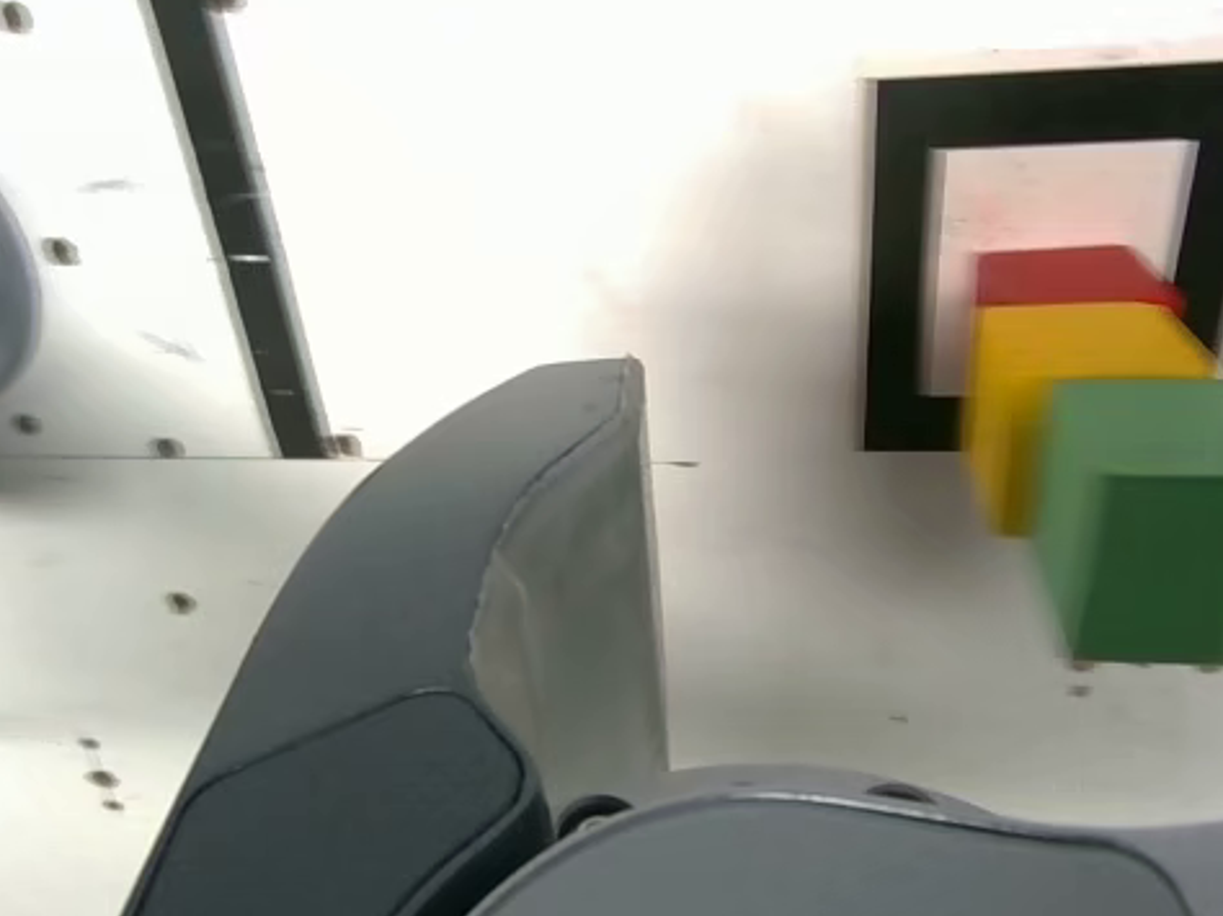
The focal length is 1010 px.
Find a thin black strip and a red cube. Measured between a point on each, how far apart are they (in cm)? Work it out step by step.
Thin black strip: pixel (225, 192), depth: about 29.2 cm
Red cube: pixel (1059, 282), depth: about 24.9 cm
Gap in the image plane: about 22.7 cm
Depth gap = 29.2 - 24.9 = 4.3 cm
Total distance = sqrt(gap in the image plane^2 + depth gap^2) = sqrt(22.7^2 + 4.3^2) = 23.1 cm
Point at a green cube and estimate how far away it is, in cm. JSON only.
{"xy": [1177, 517], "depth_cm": 17.2}
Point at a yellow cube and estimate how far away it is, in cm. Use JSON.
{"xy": [1020, 385], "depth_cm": 20.4}
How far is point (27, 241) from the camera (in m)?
0.308
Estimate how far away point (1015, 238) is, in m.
0.268
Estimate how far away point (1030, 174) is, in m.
0.259
